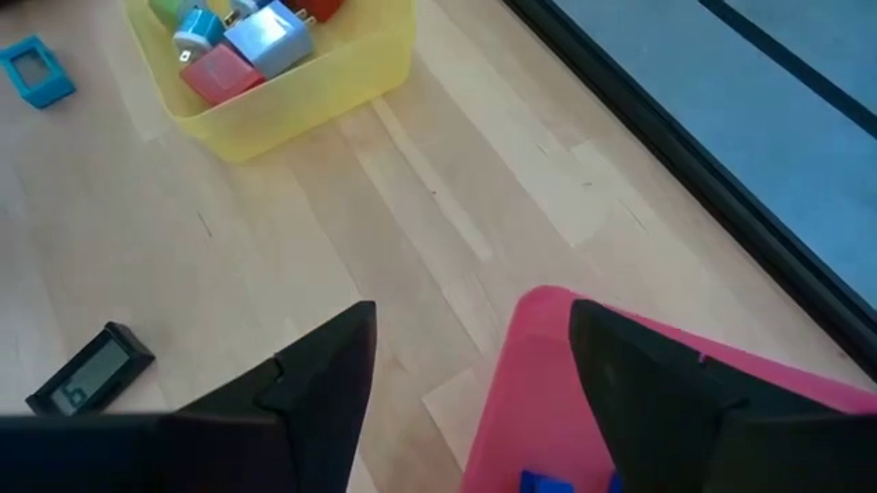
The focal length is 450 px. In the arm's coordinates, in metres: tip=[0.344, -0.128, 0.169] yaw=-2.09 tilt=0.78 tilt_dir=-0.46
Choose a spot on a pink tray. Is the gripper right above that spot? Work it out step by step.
Pink tray: pixel (548, 390)
Going straight down, the gripper lands at: (470, 394)
Error right in the image ≈ 0.049 m
Error up in the image ≈ 0.003 m
Image right, in the arm's axes = (cos(yaw), sin(yaw)) = (cos(-2.09), sin(-2.09)) = (-0.496, -0.868)
Image up, in the arm's axes = (-sin(yaw), cos(yaw)) = (0.868, -0.496)
Move = error right * image right + error up * image up = 0.049 * (-0.496, -0.868) + 0.003 * (0.868, -0.496) = (-0.022, -0.044) m
Goal = tip + move = (0.344, -0.128) + (-0.022, -0.044) = (0.322, -0.172) m
Length of the move = sqrt((-0.022)^2 + (-0.044)^2) = 0.049 m
Lined up (within 0.02 m)? 0.049 >= 0.02, so no
